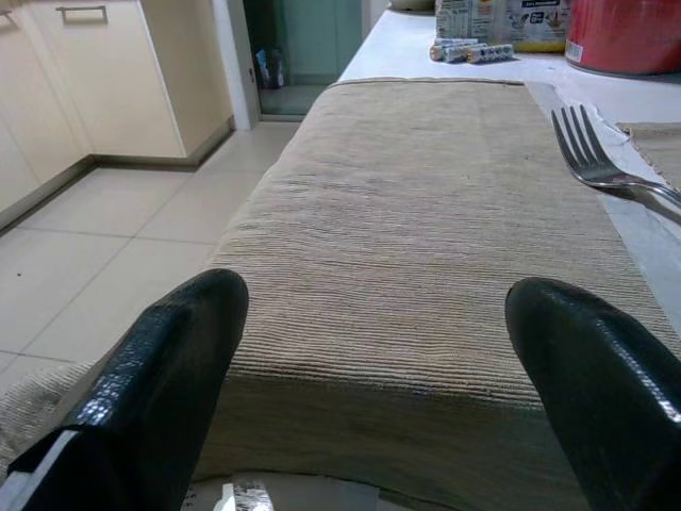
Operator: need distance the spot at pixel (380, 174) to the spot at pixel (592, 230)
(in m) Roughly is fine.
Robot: 0.11 metres
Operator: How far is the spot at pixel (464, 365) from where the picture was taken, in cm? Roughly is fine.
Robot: 14 centimetres
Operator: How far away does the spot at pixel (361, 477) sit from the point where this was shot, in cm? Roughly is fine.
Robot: 18 centimetres
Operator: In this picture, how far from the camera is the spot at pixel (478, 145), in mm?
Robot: 267 millimetres
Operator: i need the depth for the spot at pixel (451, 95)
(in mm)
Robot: 343 millimetres
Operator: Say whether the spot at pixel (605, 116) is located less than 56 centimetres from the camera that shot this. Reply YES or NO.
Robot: YES
